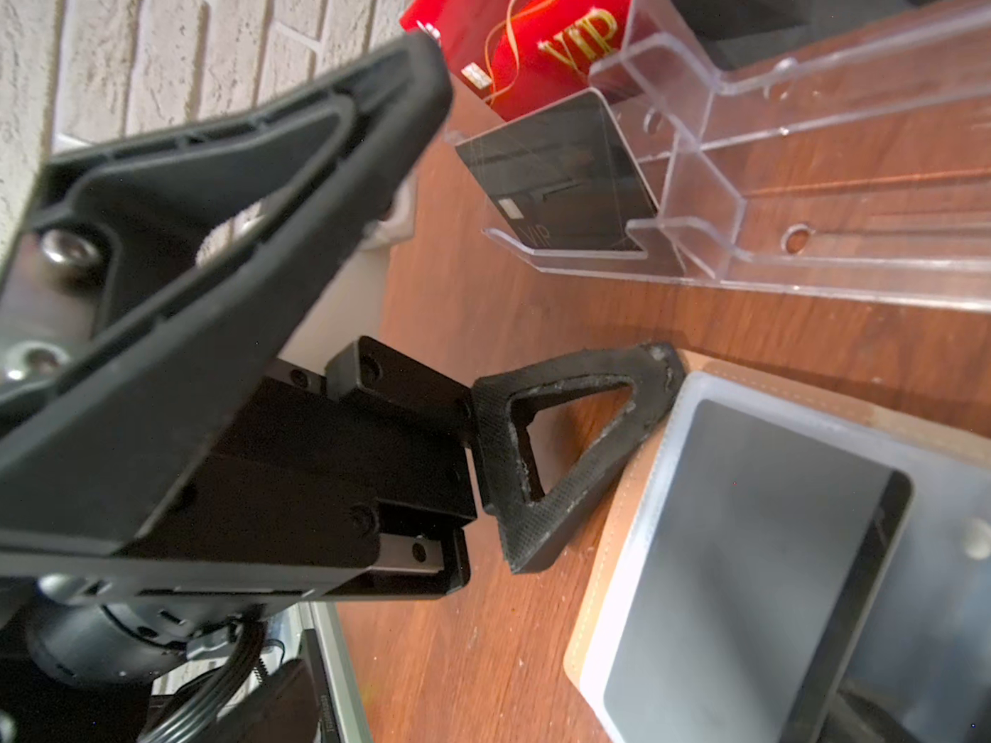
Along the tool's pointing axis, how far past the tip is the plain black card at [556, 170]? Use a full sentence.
Along where the gripper points, the separation between its tips and the plain black card at [556, 170] is 0.100 meters.

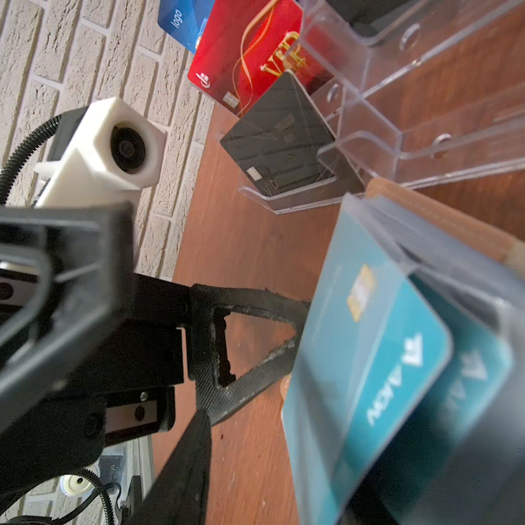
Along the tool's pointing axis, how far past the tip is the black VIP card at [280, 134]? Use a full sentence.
Along where the gripper points, the separation between its tips and the black VIP card at [280, 134] is 0.086 meters.

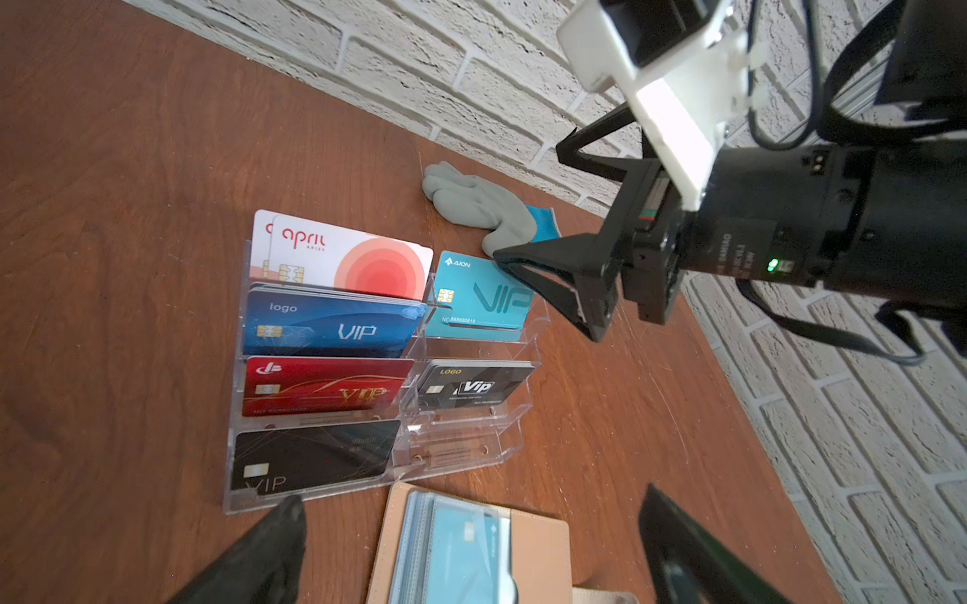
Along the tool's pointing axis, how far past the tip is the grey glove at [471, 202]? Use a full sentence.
Along where the gripper points, the separation between its tips and the grey glove at [471, 202] is 0.378 meters.

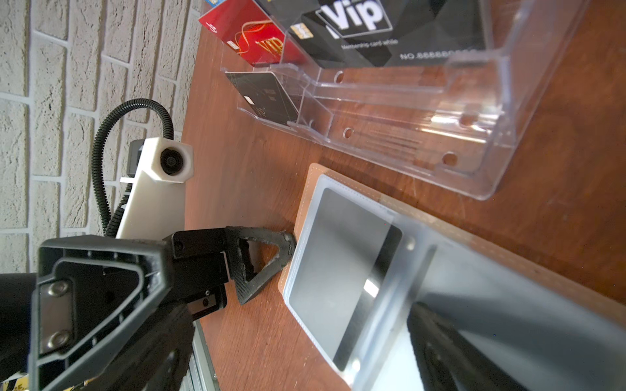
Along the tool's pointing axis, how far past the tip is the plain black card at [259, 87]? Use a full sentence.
Along where the gripper points, the separation between its tips and the plain black card at [259, 87] is 0.117 meters.

